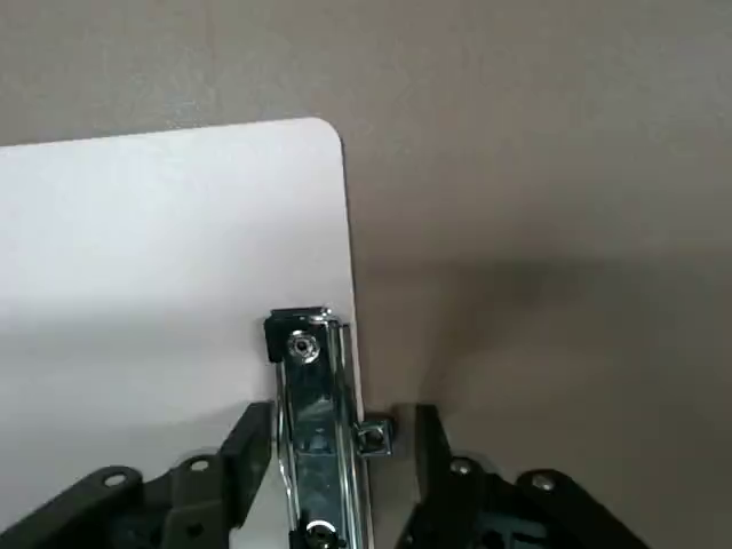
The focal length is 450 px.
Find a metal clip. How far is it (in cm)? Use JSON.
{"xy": [321, 435], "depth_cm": 14.8}
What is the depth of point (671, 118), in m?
0.14
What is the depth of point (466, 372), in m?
0.16
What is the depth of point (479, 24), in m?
0.14
